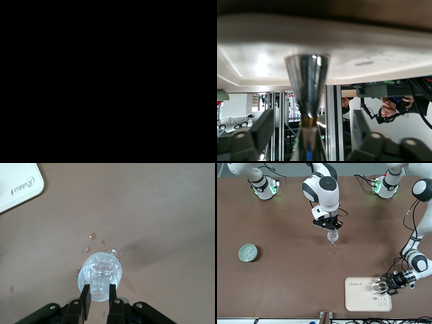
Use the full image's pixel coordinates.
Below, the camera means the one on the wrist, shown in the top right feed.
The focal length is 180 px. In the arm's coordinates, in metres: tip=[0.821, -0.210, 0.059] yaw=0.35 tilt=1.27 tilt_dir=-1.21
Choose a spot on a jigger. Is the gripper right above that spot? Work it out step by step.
Jigger: at (307, 78)
Going straight down, the gripper lands at: (310, 63)
Error right in the image ≈ 0.000 m
Error up in the image ≈ 0.036 m, after correcting for the viewing angle (in raw pixels, the point is below the landing spot)
Image right, in the arm's axes = (cos(yaw), sin(yaw)) = (cos(0.35), sin(0.35)) = (0.939, 0.343)
Image up, in the arm's axes = (-sin(yaw), cos(yaw)) = (-0.343, 0.939)
Move = error right × image right + error up × image up = 0.000 × (0.939, 0.343) + 0.036 × (-0.343, 0.939) = (-0.012, 0.034) m
Target = tip + move = (0.821, -0.210) + (-0.012, 0.034) = (0.809, -0.176) m
Length of the move = √((-0.012)² + 0.034²) = 0.036 m
Lined up (within 0.02 m)? 0.036 ≥ 0.02, so no
